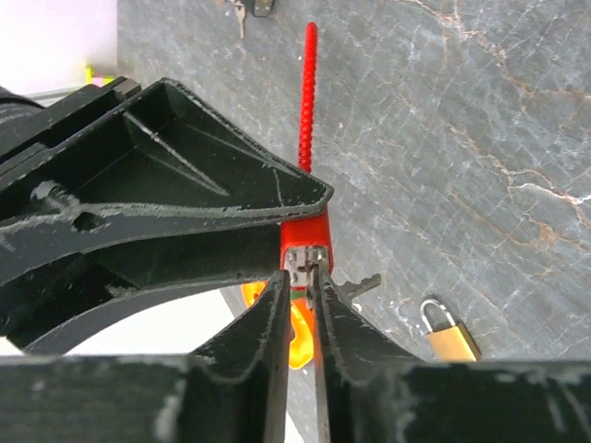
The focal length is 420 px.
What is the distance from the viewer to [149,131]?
15.3 cm

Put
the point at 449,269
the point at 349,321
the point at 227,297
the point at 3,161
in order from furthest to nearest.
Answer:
the point at 227,297 > the point at 449,269 > the point at 3,161 > the point at 349,321

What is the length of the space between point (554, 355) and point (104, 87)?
30.1cm

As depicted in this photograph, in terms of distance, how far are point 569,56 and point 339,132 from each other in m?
0.184

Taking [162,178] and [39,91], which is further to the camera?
[39,91]

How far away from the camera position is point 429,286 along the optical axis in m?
0.337

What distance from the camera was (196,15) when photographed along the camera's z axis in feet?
1.600

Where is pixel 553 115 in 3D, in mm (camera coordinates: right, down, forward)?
(140, -57, 222)

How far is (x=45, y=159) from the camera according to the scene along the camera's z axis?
134 mm

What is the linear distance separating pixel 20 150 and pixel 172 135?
0.051m

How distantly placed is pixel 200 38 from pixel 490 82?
366mm

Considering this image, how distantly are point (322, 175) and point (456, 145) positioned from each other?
0.149 meters

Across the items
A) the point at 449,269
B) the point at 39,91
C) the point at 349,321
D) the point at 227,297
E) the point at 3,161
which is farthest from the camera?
the point at 39,91

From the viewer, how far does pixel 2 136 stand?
14.4cm

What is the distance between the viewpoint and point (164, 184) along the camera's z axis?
0.151m

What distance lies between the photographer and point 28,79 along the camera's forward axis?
2.491ft

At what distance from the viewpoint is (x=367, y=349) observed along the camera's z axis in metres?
0.079

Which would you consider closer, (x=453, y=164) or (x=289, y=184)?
(x=289, y=184)

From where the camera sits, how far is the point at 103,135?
5.86 inches

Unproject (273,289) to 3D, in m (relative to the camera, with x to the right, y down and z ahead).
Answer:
(-0.006, 0.020, 0.124)

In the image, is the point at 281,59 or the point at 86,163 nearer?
the point at 86,163

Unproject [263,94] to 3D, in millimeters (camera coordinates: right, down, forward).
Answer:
(-33, -131, 433)

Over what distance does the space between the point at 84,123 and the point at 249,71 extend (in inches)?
12.19
